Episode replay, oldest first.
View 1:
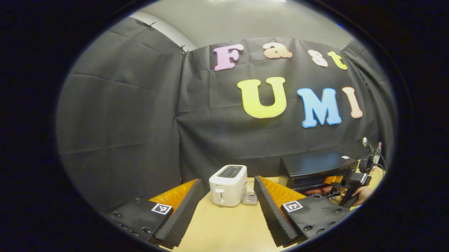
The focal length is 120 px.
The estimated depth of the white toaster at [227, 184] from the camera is 40.1 centimeters.
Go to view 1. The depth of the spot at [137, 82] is 57.1 centimeters.
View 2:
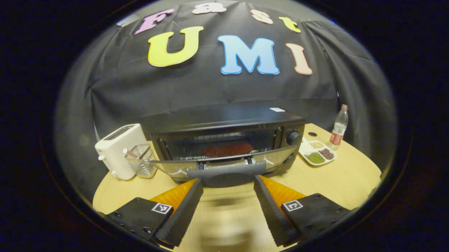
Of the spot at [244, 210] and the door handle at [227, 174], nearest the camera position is the door handle at [227, 174].
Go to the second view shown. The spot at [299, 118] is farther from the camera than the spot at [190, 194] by 13.5 centimeters.
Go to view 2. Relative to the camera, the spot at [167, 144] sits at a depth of 24.0 centimeters.
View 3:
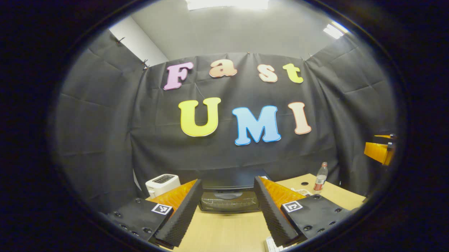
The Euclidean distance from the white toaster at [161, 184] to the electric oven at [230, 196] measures 38.2 centimeters.
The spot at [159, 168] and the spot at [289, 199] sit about 102.5 centimeters from each other.
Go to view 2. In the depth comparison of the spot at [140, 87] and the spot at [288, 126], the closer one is the spot at [288, 126].
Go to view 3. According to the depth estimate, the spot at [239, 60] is 102.1 centimeters from the camera.
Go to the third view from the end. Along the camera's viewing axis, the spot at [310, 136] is 63.8 centimeters out.
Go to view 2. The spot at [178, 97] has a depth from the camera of 55.9 centimeters.
